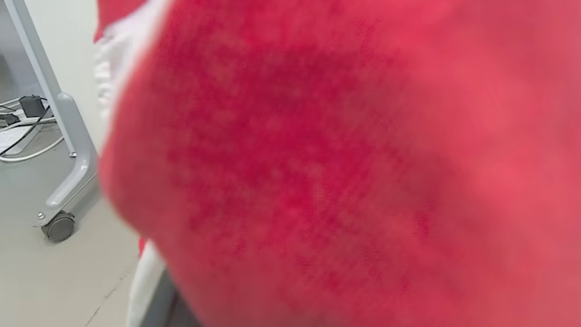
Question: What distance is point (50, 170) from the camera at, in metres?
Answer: 1.026 m

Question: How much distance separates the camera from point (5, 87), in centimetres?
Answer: 146.3 cm

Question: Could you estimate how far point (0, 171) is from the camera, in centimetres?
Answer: 103.5 cm

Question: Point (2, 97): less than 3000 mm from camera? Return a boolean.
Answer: true

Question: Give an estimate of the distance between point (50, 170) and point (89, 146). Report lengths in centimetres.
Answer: 23.0 cm

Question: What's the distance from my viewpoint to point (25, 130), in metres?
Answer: 1.167 m

